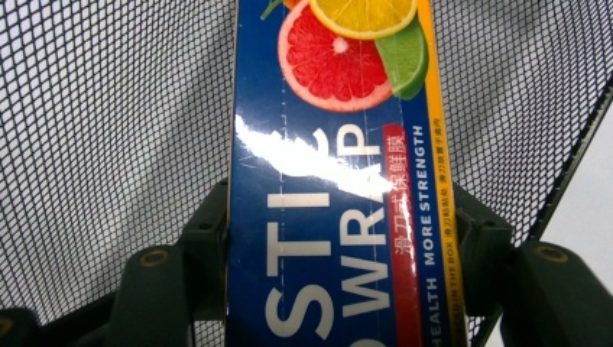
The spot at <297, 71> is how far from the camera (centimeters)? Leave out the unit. 8.2
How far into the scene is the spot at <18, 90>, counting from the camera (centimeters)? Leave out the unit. 18.5
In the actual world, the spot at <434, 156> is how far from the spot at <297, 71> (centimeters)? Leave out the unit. 4.1
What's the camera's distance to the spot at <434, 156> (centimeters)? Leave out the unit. 7.7
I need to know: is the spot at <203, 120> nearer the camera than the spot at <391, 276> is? nope
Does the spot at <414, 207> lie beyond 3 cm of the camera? yep
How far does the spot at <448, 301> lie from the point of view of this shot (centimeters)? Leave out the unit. 7.0
